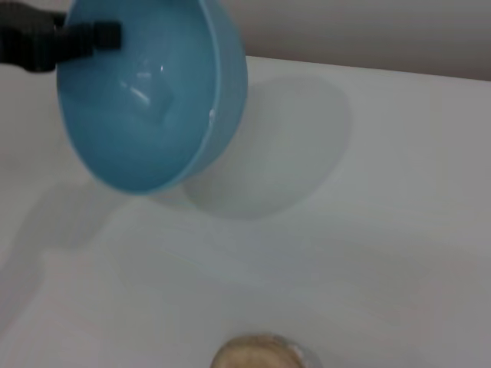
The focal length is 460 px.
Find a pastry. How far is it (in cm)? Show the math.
Location: (258, 352)
Edge pixels: (218, 351), (297, 351)
Size in the image = 297 - 218 = 79 px
Real size ≈ 5.1 cm
Depth = focal length · real size / size in the image = 460 · 5.1 / 79 = 29.7 cm
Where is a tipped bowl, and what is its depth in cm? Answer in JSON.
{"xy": [153, 100], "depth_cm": 33.0}
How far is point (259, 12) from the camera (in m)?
0.461
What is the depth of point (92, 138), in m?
0.320
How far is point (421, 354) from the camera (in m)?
0.276
